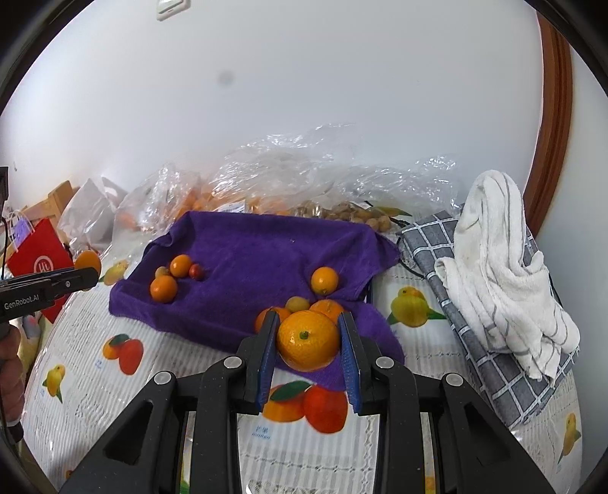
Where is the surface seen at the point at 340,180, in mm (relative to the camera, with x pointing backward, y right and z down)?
(-331, 48, -116)

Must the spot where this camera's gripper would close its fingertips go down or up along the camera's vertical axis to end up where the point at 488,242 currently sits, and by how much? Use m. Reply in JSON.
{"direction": "up", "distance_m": 0.056}

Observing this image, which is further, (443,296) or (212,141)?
(212,141)

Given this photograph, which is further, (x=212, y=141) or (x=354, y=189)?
(x=212, y=141)

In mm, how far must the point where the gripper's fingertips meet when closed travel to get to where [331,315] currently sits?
104

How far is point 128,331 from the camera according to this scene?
0.243m

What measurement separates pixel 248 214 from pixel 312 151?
0.481ft

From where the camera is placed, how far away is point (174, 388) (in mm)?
61

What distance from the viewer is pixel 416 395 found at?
58mm

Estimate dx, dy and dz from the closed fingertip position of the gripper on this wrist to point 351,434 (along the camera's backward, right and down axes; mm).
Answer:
(-38, 38, 123)

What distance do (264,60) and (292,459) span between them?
556 mm

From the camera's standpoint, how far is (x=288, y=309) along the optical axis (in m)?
0.245

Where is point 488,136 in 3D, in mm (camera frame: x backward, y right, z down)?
(-311, 353, -240)

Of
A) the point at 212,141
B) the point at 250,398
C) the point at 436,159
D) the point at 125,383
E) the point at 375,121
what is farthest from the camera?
the point at 212,141

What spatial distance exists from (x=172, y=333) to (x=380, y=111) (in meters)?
0.470

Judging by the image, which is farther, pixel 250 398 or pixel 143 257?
pixel 143 257

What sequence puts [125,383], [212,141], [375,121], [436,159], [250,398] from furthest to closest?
[212,141] > [375,121] > [436,159] > [125,383] > [250,398]

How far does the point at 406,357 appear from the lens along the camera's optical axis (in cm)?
22.2

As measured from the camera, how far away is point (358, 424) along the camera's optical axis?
0.570 ft

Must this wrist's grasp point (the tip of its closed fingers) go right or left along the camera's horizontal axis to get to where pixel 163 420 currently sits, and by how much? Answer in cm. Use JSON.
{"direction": "left", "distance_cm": 4.2}

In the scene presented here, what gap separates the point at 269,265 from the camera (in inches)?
12.87

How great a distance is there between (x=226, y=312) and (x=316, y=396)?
144mm

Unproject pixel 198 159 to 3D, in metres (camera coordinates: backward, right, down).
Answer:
(-0.447, -0.245, -0.222)

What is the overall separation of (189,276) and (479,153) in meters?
0.566

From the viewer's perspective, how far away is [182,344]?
23.8cm

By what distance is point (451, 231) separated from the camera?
30.9cm

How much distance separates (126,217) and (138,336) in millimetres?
311
